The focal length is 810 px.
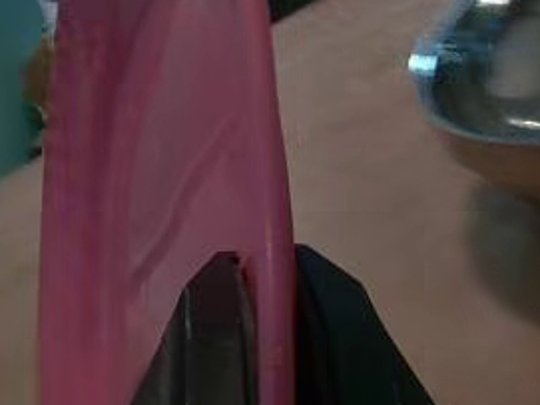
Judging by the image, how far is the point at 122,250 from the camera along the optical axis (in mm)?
196

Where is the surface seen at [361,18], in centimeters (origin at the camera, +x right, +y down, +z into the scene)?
(6.4, -13.2, 59.2)

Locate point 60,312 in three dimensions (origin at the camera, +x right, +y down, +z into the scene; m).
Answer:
(-0.057, 0.030, 0.214)

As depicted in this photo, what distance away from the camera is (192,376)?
7.7 centimetres

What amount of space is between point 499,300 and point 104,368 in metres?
0.156

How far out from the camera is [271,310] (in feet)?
0.241

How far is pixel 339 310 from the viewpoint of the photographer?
85mm

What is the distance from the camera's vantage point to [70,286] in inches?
8.35

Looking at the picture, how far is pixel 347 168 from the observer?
42.7 cm

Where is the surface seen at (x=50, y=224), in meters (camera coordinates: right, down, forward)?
(-0.060, 0.006, 0.216)

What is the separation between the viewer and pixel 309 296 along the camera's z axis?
0.087 m

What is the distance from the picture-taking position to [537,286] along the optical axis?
0.293 metres

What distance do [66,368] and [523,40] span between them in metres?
0.214

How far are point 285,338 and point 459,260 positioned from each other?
0.858ft

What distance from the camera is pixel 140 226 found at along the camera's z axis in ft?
0.604
